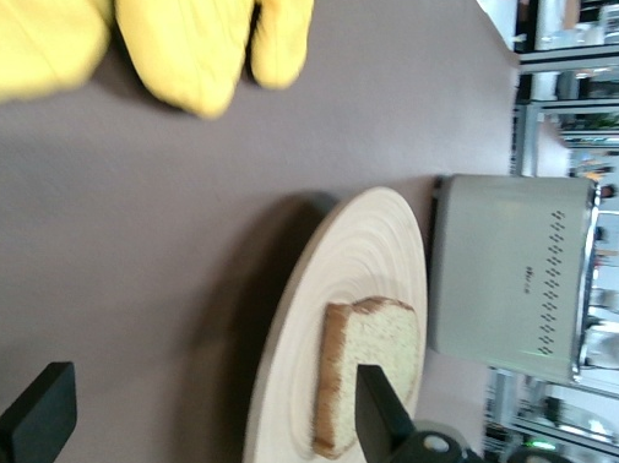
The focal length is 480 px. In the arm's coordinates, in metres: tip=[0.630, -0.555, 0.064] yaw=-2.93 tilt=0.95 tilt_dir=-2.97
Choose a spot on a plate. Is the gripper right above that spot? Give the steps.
Plate: pixel (364, 281)
Where the gripper would land: (94, 348)
Error right in the picture: about 0.233 m
Error up in the picture: about -0.019 m (measured parallel to the ground, though from here the point appears above the landing spot)
Picture right, in the arm's axes = (cos(yaw), sin(yaw)) = (cos(-2.93), sin(-2.93)) = (-0.978, -0.210)
Picture up, in the arm's axes = (-sin(yaw), cos(yaw)) = (0.210, -0.978)
Move = error right * picture right + error up * picture up = 0.233 * (-0.978, -0.210) + (-0.019) * (0.210, -0.978) = (-0.232, -0.030) m
New position = tip + move = (0.630, -0.555) + (-0.232, -0.030) = (0.398, -0.585) m
Length of the move = sqrt((-0.232)^2 + (-0.030)^2) = 0.234 m
Lined up (within 0.02 m)? 0.234 >= 0.02, so no
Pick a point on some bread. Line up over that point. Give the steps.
Bread: pixel (379, 339)
Where the gripper would land: (94, 348)
Error right in the picture: about 0.232 m
Error up in the picture: about -0.064 m
Picture right, in the arm's axes = (cos(yaw), sin(yaw)) = (cos(-2.93), sin(-2.93)) = (-0.978, -0.210)
Picture up, in the arm's axes = (-sin(yaw), cos(yaw)) = (0.210, -0.978)
Move = error right * picture right + error up * picture up = 0.232 * (-0.978, -0.210) + (-0.064) * (0.210, -0.978) = (-0.240, 0.014) m
New position = tip + move = (0.630, -0.555) + (-0.240, 0.014) = (0.390, -0.541) m
Length of the move = sqrt((-0.240)^2 + 0.014^2) = 0.240 m
Lined up already (within 0.02 m)? 0.240 >= 0.02, so no
